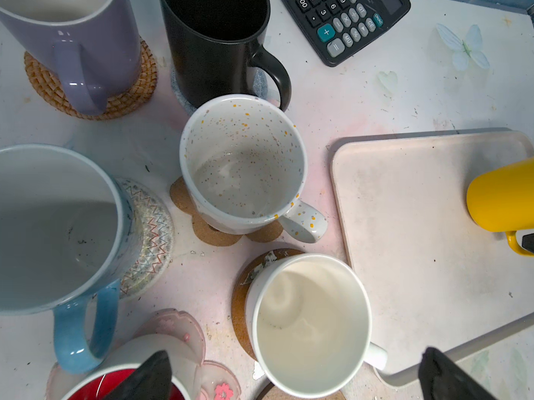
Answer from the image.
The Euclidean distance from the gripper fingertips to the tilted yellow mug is 346 millimeters.
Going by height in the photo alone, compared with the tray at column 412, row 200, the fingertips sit lower.
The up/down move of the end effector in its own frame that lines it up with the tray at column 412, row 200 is 56 millimeters down.
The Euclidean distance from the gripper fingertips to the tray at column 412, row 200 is 306 millimeters.
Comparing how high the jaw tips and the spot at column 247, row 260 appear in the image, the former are lower.
